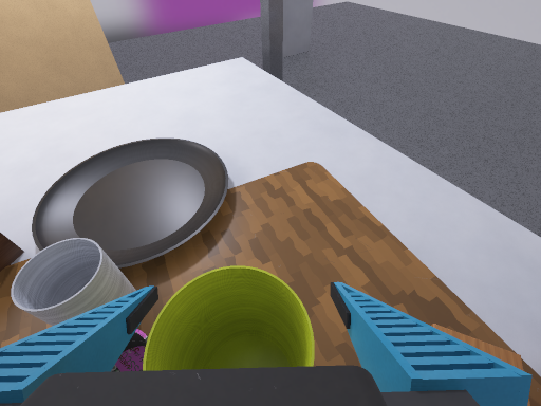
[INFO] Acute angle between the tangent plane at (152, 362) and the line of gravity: 1°
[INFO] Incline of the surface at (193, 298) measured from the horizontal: 89°
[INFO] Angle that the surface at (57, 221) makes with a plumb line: 66°
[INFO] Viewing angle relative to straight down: 43°
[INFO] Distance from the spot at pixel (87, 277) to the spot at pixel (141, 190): 5 inches
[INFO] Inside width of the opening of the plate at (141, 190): 9 inches
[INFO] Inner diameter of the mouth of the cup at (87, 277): 2 inches
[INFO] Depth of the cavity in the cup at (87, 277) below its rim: 3 inches
